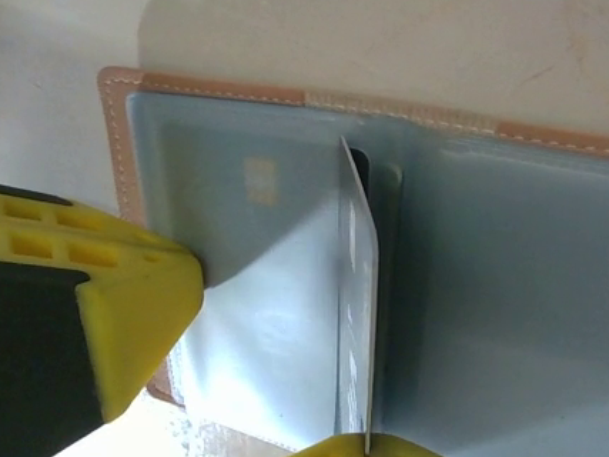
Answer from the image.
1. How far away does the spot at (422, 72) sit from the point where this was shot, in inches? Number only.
4.3
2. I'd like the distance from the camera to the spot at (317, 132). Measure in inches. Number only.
4.8
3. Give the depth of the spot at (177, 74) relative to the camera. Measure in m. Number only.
0.142
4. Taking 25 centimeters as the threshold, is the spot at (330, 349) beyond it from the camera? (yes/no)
no
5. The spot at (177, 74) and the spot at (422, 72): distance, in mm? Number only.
63
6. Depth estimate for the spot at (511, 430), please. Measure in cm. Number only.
12.0
